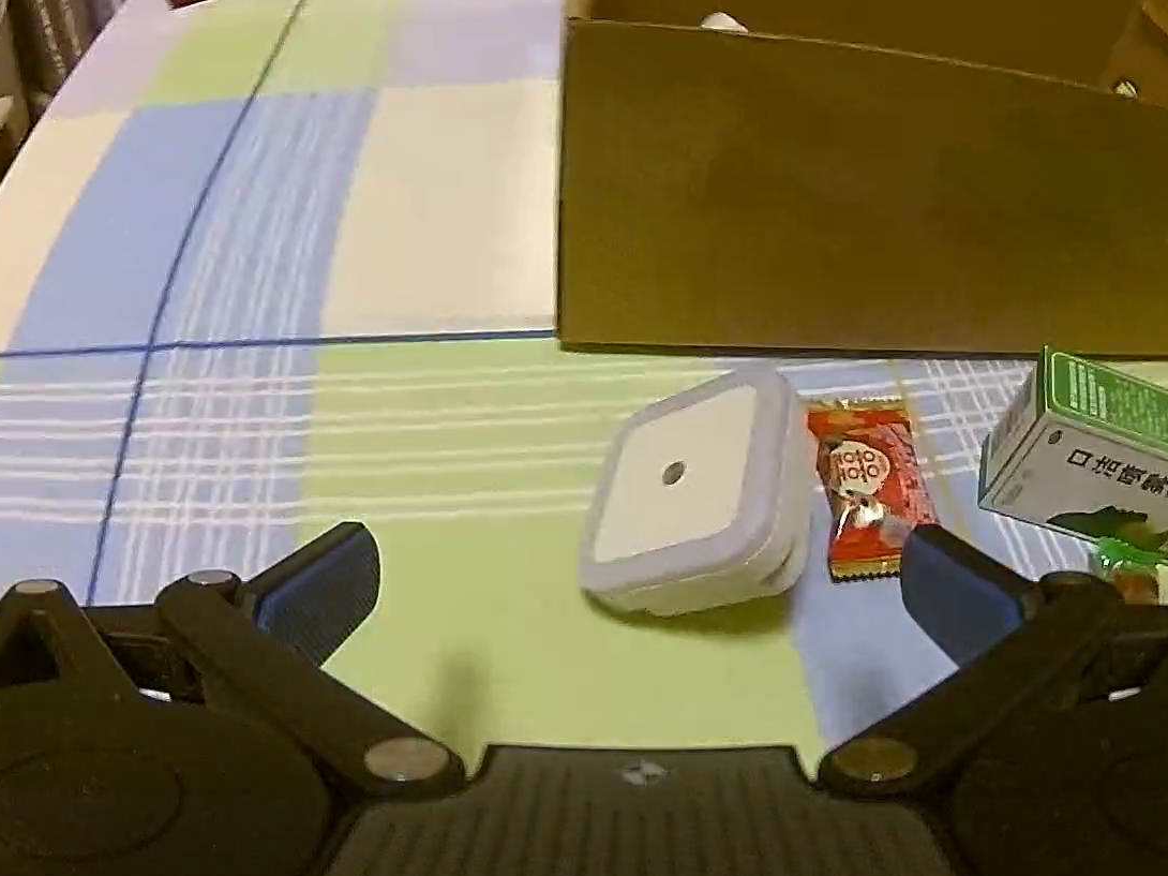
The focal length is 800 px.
1. After turning this image 90 degrees to the left, is the open cardboard box at x=919, y=191 in the top or bottom half?
Top
2. To tow the open cardboard box at x=919, y=191 closer to the centre of the photo, which side of it should the rope be tied to, left or right?
Left
